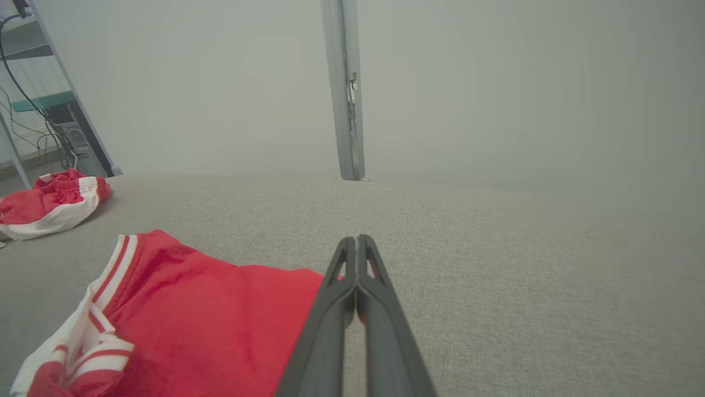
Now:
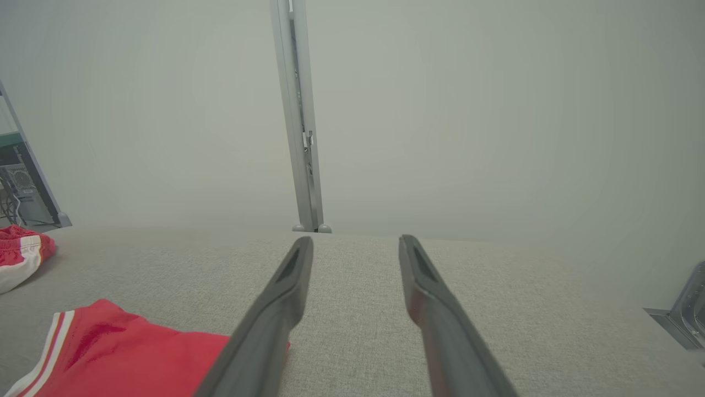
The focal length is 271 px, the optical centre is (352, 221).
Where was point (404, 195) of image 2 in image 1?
[454, 146]
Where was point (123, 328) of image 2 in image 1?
[182, 260]
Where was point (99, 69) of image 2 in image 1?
[138, 16]
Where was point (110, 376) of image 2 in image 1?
[173, 302]
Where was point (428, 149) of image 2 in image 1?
[487, 91]
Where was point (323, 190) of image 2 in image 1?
[365, 141]
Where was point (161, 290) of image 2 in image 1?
[214, 228]
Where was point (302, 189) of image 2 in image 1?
[343, 140]
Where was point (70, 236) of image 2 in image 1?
[124, 182]
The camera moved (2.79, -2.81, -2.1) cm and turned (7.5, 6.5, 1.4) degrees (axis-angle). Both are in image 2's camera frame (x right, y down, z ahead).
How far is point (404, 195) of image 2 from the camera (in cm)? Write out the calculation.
Match in image 1: (454, 146)
Lens distortion: small
With the camera's turn undone = (454, 146) rotated by (-7.5, -6.5, -1.4) degrees = (417, 183)
Disparity in x = 417 − 404 = 13 px
Pixels from centre = 417 − 352 = 65 px
Depth = (focal length × move right − pixels from centre × move ahead) ÷ disparity = (271 × 2.79 − 65 × (-2.1)) ÷ 13 = (756.09 − (-136.5)) ÷ 13 = 892.59 ÷ 13 = 68.7 cm
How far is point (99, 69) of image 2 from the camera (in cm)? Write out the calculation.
Match in image 1: (138, 16)
Lens distortion: too large to triangulate
Depth by eye ≈ 68.8 cm
